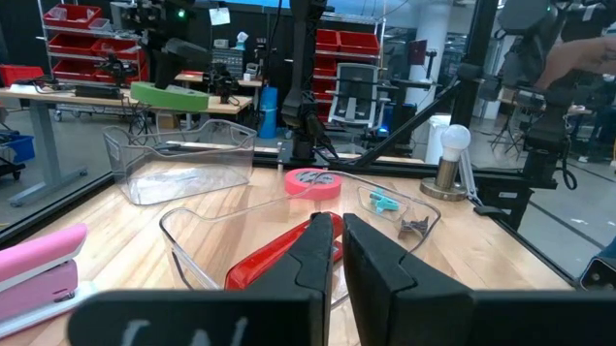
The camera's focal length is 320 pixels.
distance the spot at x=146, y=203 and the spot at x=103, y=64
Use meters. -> Roughly 2.361 meters
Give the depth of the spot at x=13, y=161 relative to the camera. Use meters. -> Roughly 2.573 meters
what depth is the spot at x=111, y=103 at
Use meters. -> Roughly 1.908 meters
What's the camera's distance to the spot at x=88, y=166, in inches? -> Roughly 114.1 inches
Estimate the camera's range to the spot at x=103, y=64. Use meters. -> Roughly 2.343 meters
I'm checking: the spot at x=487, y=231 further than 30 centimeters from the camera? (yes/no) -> Yes
